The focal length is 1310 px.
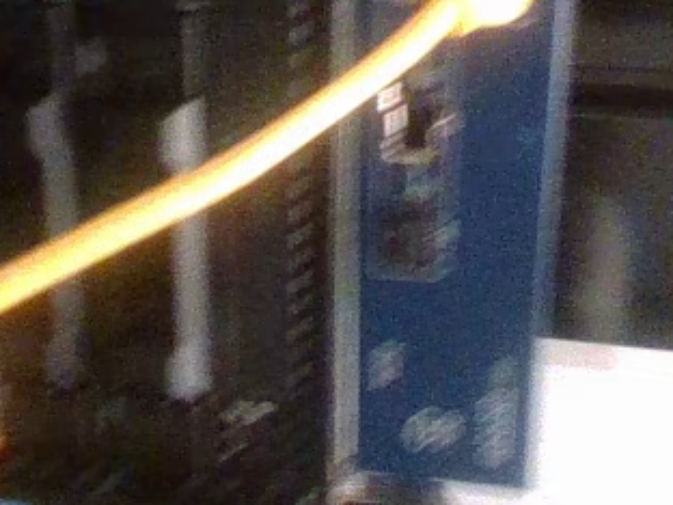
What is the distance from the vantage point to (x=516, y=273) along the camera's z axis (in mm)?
299

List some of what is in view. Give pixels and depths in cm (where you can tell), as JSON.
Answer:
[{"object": "blue network switch", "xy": [449, 273], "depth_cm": 29.9}, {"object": "yellow-orange cable", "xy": [160, 208]}]

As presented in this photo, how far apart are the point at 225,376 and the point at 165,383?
15 mm

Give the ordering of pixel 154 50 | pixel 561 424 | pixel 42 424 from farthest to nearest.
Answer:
pixel 561 424
pixel 42 424
pixel 154 50

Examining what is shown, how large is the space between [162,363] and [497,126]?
0.321 ft

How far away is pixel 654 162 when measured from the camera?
7.782 ft

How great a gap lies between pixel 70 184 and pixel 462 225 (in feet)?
0.287

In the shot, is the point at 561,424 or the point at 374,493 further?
the point at 561,424

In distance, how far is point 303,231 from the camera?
0.292m

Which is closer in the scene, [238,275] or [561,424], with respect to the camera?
[238,275]

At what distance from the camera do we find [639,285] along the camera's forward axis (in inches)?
97.31

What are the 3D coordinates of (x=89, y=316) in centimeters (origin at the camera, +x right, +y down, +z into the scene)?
(-5.9, 1.5, 31.3)

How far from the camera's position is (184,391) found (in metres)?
0.317

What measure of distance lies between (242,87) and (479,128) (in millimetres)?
52

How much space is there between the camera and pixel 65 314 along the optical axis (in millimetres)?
315

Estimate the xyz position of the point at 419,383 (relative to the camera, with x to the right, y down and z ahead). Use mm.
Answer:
(20, 31, 313)

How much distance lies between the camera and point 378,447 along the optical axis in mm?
322

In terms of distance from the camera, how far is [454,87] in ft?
0.934
